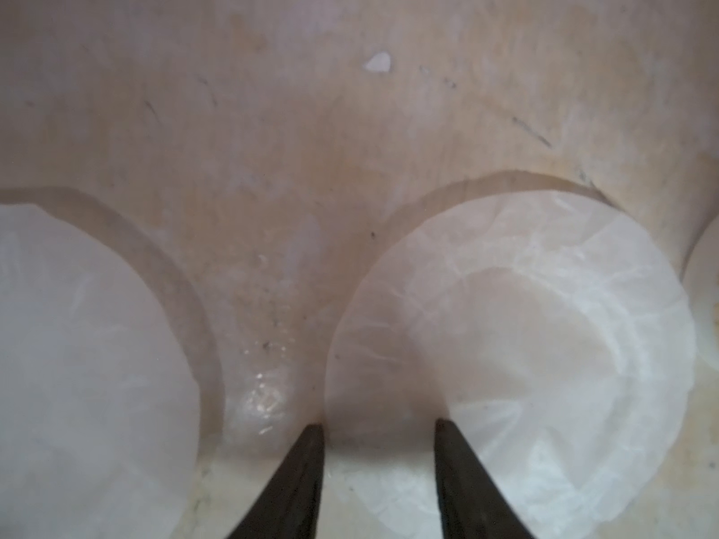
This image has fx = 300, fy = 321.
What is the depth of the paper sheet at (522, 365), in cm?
9.9
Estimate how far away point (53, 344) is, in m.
0.086
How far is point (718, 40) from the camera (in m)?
0.088
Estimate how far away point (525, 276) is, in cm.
9.3
